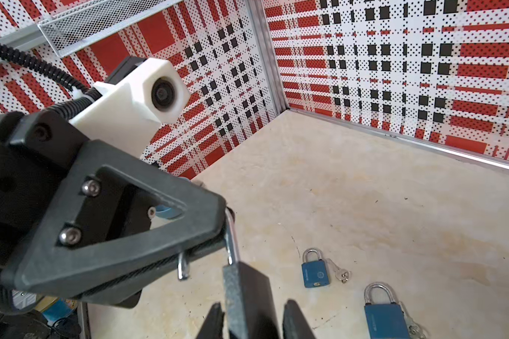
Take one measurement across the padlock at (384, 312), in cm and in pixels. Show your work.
Physical size ≈ 4.6 cm
Edges: (366, 317), (402, 309)
Apparent size = √((402 - 366)² + (317 - 309)²) = 37 px
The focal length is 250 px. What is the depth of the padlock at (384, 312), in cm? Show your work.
Depth = focal length × physical size / apparent size = 250 × 4.6 / 37 = 31.1 cm
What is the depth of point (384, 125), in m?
0.644
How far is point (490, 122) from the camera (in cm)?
46.3
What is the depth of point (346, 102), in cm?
69.2
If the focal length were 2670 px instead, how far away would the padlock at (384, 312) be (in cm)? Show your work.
Depth = focal length × physical size / apparent size = 2670 × 4.6 / 37 = 331.9 cm
